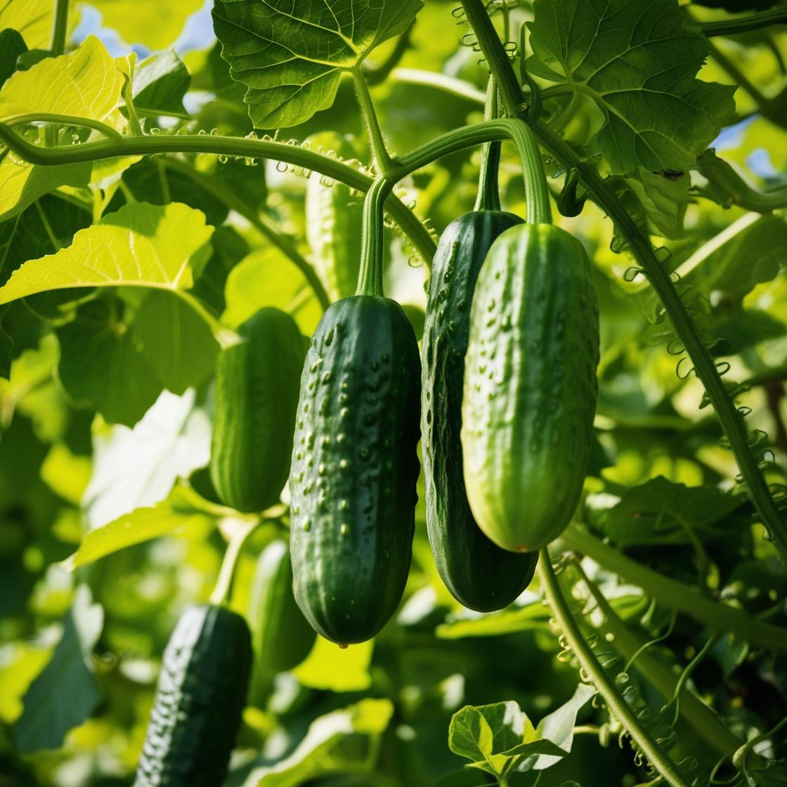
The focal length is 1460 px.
Checking: how far is the green leaf located at (63, 681) from my camera right now? Write numbers in words.
Answer: Eighty centimetres
The leaf stem located at (256, 223) is how far from the green stem located at (662, 675)? Write numbers in words.
Answer: Twenty-seven centimetres
In this picture, how far from the camera is the dark green cucumber located at (443, 424)? Write numbers in words.
Answer: Forty-eight centimetres
Tell me if the leaf stem located at (256, 223) is farther away than the spot at (151, 430). Write 1 for yes and 0 for no.
Answer: 0
Would you say the green stem located at (662, 675) or the spot at (419, 668) is farther from the camera?
Answer: The spot at (419, 668)
